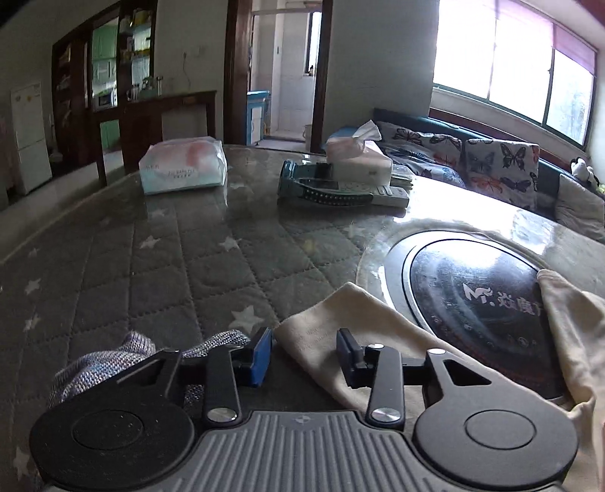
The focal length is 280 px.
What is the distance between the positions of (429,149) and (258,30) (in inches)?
132.91

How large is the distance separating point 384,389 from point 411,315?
14.9cm

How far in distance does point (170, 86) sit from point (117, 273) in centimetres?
266.9

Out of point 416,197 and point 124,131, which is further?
point 124,131

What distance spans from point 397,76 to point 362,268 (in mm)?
2018

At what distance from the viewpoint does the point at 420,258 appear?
10.90 inches

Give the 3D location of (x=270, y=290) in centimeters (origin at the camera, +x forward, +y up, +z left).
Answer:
(21.9, -1.9, 2.7)

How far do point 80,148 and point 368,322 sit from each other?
4243 millimetres

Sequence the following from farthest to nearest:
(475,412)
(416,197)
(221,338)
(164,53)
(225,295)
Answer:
(164,53) > (416,197) > (225,295) > (221,338) > (475,412)

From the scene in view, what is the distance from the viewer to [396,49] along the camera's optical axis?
148.3 centimetres

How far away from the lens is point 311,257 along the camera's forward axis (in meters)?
0.26

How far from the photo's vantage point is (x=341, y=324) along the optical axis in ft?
0.60

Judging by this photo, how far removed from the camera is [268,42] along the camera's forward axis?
316.8 cm

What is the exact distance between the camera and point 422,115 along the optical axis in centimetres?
171.4

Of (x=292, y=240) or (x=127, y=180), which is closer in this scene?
(x=292, y=240)

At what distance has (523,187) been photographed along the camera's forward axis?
1.46 metres

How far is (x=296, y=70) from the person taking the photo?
3.54m

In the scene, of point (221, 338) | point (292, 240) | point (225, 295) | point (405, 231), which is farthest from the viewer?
point (405, 231)

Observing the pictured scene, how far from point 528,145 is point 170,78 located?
3007mm

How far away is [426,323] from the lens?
20.5cm

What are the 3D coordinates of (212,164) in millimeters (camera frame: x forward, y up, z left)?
(362, 144, 129)

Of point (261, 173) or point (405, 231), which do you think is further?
point (261, 173)

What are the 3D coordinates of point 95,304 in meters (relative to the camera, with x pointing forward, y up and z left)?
(0.186, -0.032, 0.175)
